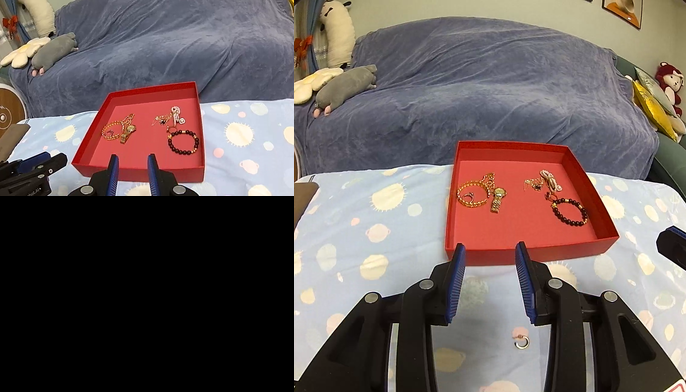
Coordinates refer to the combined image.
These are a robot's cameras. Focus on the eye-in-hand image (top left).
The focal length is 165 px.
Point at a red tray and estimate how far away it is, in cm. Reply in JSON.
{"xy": [140, 173], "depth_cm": 25.2}
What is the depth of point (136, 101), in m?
0.456
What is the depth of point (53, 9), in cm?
142.4
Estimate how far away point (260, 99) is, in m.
0.641
